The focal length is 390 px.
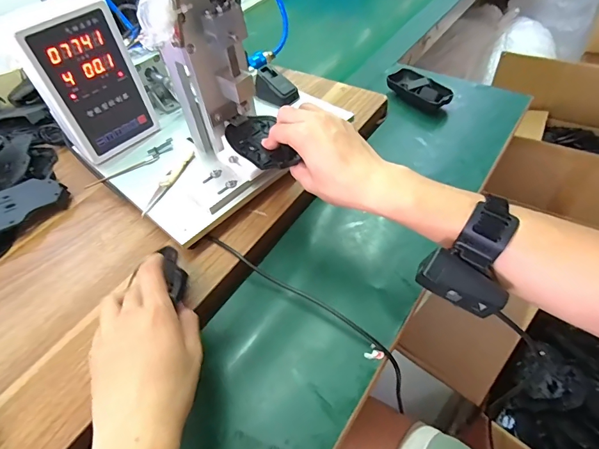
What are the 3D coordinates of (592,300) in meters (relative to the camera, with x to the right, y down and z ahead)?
(0.226, 0.058, 0.297)

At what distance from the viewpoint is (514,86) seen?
3.658 feet

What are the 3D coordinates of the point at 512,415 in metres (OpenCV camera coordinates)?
(0.380, 0.340, 0.686)

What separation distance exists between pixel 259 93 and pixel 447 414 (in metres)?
0.888

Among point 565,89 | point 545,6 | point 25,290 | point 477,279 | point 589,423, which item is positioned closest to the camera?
point 477,279

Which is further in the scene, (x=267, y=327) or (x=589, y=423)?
(x=589, y=423)

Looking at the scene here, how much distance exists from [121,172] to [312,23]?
3.118 feet

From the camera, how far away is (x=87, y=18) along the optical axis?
1.443ft

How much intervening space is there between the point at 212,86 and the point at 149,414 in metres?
0.334

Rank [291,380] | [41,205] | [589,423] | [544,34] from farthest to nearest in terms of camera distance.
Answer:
[544,34], [589,423], [41,205], [291,380]

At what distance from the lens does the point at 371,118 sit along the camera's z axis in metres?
0.604

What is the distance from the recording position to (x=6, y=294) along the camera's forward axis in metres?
0.428

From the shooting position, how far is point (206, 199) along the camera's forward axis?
1.509 feet

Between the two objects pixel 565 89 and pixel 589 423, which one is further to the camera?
pixel 565 89

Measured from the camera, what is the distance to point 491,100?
0.625 metres

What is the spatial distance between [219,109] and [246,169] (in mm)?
76

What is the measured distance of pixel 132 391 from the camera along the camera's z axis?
0.887ft

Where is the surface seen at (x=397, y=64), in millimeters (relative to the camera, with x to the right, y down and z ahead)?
(188, -308, 742)

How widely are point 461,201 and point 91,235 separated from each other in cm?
42.4

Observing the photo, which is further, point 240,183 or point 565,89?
point 565,89

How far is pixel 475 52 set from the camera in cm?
127.6

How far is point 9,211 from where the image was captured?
485 millimetres

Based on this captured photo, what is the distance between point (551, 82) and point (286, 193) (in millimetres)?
1009
